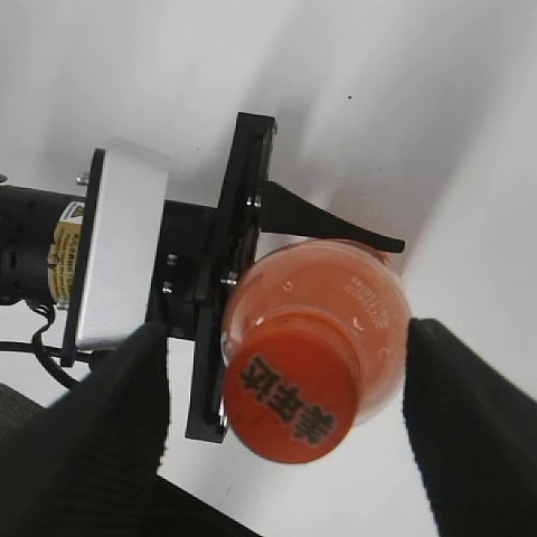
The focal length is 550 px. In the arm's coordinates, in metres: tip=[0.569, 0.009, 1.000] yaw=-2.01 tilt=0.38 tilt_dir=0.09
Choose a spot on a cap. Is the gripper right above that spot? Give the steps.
Cap: pixel (293, 408)
Spot straight below the gripper: (288, 362)
Offset right in the picture ≈ 0.002 m
Offset up in the picture ≈ -0.008 m
Picture right, in the arm's axes = (cos(yaw), sin(yaw)) = (cos(-2.01), sin(-2.01)) = (-0.425, -0.905)
Picture up, in the arm's axes = (-sin(yaw), cos(yaw)) = (0.905, -0.425)
Move = offset right × picture right + offset up × picture up = 0.002 × (-0.425, -0.905) + (-0.008) × (0.905, -0.425) = (-0.008, 0.002) m
New position = tip + move = (0.569, 0.009) + (-0.008, 0.002) = (0.561, 0.011) m
Length of the move = √((-0.008)² + 0.002²) = 0.008 m
Lined up (within 0.02 m)? 0.008 < 0.02, so yes
